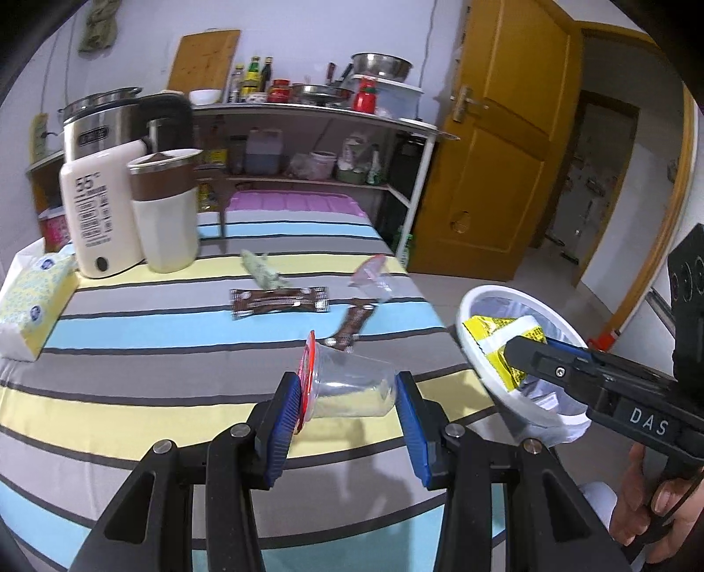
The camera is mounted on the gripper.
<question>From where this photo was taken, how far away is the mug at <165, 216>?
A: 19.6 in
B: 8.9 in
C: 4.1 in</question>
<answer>B</answer>
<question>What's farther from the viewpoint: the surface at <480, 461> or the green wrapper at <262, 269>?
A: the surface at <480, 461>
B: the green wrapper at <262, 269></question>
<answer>B</answer>
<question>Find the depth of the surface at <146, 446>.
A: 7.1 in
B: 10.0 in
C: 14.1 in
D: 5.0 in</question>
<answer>D</answer>
